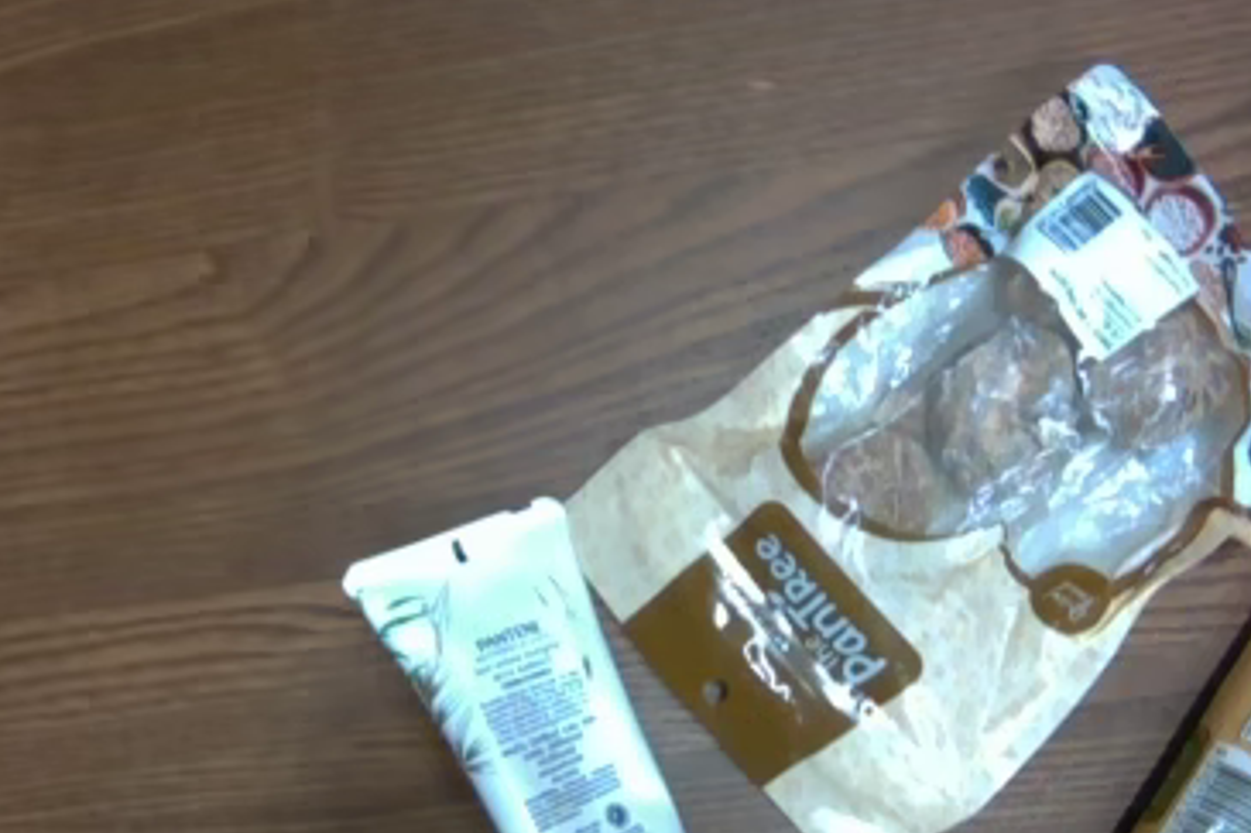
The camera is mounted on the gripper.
Query: Which side of the tube, right or left in the camera view, faces away from the packet near 882,543? Return JSON.
Result: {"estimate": "left"}
Query: Reading the picture like a line of English text, which of the packet near 882,543 or the tube would you reach first? Return JSON.
Result: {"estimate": "the tube"}
